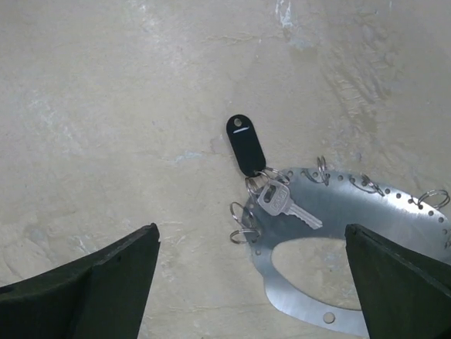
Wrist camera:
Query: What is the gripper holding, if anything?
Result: Nothing
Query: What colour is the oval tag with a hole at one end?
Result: The tag is black.
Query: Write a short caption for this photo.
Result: Tagged key on a metal plate with rings
Query: Is the gripper to the left of the small silver key @ (284, 202) in the image?
Result: Yes.
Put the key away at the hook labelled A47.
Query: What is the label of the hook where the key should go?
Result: A47
